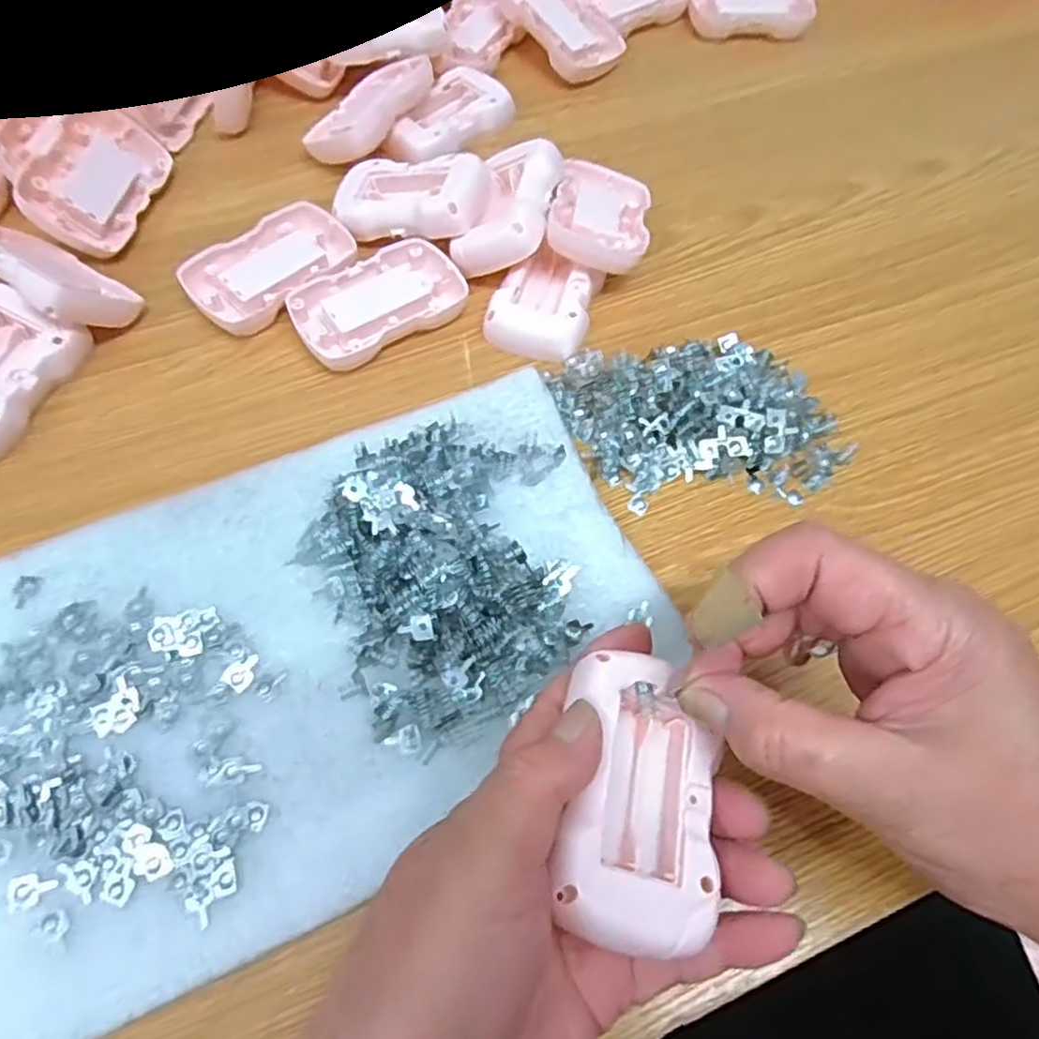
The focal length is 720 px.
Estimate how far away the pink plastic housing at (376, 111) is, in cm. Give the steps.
Endpoints: (318, 161), (429, 58)
True size ≈ 9.4 cm
Size in the image = √((429 − 318)² + (161 − 58)²) = 151 px
Distance = focal length × true size ÷ size in the image = 720 × 9.4 ÷ 151 = 44.8 cm
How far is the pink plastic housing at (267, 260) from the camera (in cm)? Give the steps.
Endpoints: (202, 313), (332, 216)
True size ≈ 8.9 cm
Size in the image = √((332 − 202)² + (313 − 216)²) = 162 px
Distance = focal length × true size ÷ size in the image = 720 × 8.9 ÷ 162 = 39.6 cm
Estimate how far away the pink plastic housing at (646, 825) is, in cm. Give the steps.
Endpoints: (639, 653), (635, 956)
True size ≈ 9.4 cm
Size in the image = √((639 − 635)² + (956 − 653)²) = 303 px
Distance = focal length × true size ÷ size in the image = 720 × 9.4 ÷ 303 = 22.3 cm
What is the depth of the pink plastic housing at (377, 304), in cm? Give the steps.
Endpoints: (302, 342), (455, 266)
True size ≈ 9.1 cm
Size in the image = √((455 − 302)² + (342 − 266)²) = 171 px
Distance = focal length × true size ÷ size in the image = 720 × 9.1 ÷ 171 = 38.3 cm
